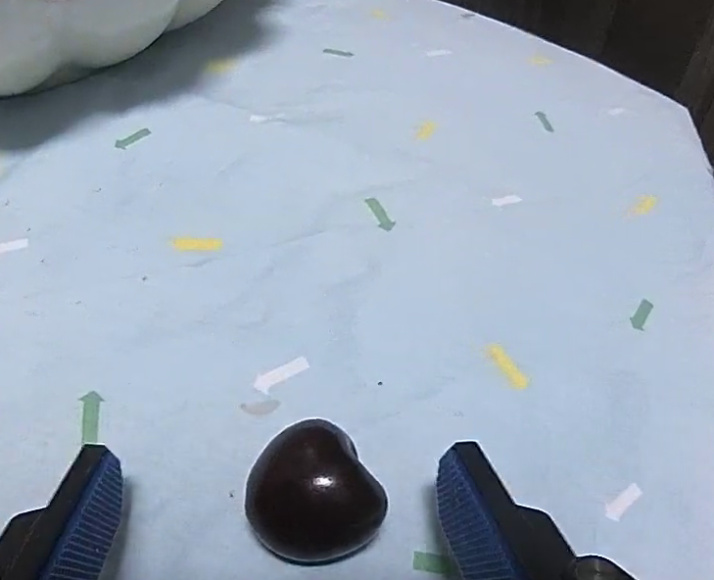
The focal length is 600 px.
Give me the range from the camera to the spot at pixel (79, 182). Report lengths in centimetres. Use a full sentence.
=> The range from the camera to the spot at pixel (79, 182) is 19.1 centimetres.
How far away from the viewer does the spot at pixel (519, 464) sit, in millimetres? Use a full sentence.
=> The camera is separated from the spot at pixel (519, 464) by 144 millimetres.
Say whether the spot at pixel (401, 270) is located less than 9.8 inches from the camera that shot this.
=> yes
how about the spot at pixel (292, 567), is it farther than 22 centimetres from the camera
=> no
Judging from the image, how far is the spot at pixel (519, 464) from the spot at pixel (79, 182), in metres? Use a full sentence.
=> As the crow flies, the spot at pixel (519, 464) to the spot at pixel (79, 182) is 0.165 metres.
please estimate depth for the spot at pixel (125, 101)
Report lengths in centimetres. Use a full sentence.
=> The range from the camera to the spot at pixel (125, 101) is 22.7 centimetres.
